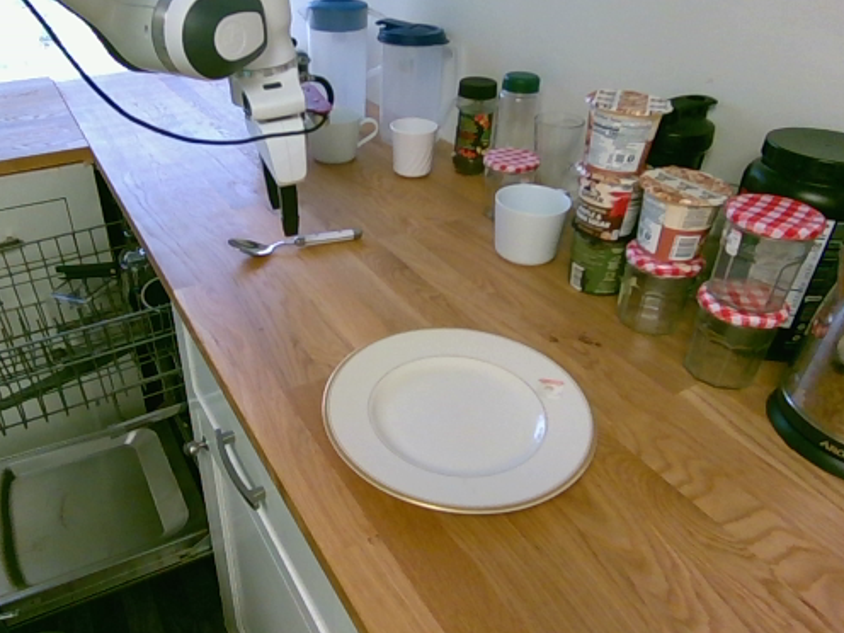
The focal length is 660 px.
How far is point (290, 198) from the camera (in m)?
0.836
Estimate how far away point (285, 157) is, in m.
0.761
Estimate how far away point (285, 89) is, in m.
0.754
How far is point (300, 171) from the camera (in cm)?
77.4
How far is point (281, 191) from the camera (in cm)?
82.5
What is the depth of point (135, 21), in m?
0.689
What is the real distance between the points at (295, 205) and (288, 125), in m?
0.122
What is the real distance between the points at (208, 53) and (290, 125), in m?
0.124
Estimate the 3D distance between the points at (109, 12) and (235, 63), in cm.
14.7
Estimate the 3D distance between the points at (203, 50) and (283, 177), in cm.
16.8
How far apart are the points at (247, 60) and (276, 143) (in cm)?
9.5
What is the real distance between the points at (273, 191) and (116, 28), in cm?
30.0
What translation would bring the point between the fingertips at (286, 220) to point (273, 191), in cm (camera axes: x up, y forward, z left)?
4.3, 1.4, 2.1
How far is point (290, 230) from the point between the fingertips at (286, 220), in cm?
5.0
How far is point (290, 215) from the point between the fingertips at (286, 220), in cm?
6.3
